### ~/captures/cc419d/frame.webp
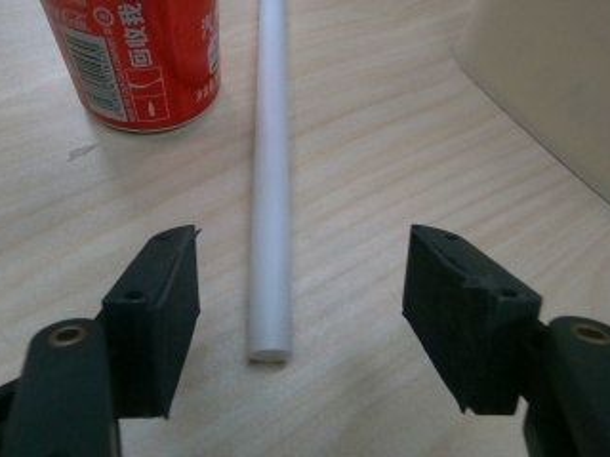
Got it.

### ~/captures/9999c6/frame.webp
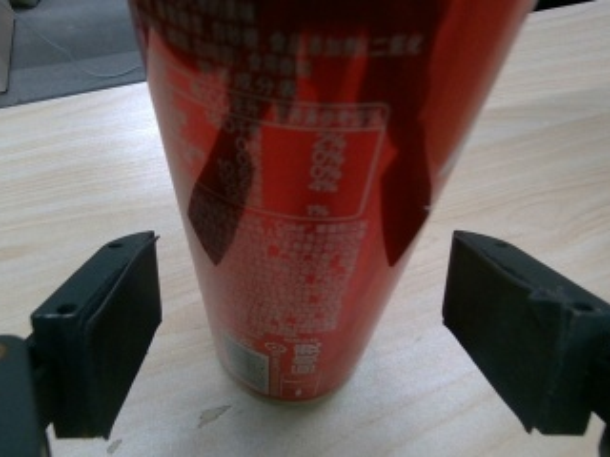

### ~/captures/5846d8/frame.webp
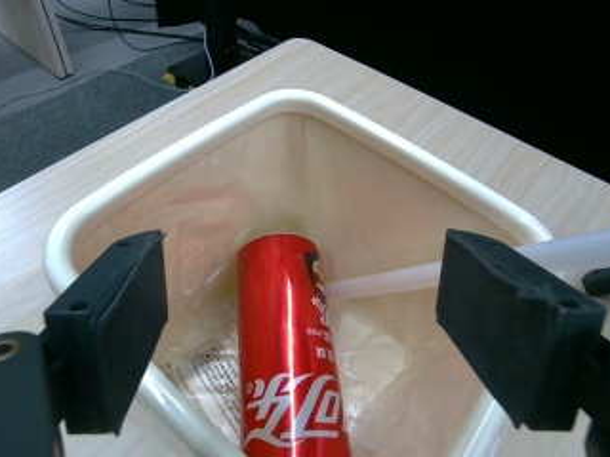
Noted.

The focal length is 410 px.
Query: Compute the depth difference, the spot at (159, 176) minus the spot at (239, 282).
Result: -0.08 meters.
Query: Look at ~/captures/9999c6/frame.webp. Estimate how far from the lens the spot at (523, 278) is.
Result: 0.08 meters.
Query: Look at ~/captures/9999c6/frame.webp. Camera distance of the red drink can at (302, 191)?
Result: 0.06 meters.
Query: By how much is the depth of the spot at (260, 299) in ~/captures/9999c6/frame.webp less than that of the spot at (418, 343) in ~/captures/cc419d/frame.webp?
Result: 0.04 meters.
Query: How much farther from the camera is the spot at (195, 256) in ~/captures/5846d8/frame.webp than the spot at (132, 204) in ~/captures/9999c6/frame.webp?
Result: 0.05 meters.
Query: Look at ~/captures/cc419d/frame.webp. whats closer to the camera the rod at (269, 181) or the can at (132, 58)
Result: The can.
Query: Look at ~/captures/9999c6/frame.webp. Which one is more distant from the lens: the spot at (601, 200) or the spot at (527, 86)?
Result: The spot at (527, 86).
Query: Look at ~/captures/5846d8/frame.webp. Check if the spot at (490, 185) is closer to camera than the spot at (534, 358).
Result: No.
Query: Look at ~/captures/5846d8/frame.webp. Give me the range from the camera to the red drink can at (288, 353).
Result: 0.22 meters.
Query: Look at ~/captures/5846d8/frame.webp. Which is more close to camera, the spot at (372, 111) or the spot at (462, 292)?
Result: The spot at (462, 292).
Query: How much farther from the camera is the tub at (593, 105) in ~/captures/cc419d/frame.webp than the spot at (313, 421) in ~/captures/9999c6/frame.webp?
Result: 0.02 meters.
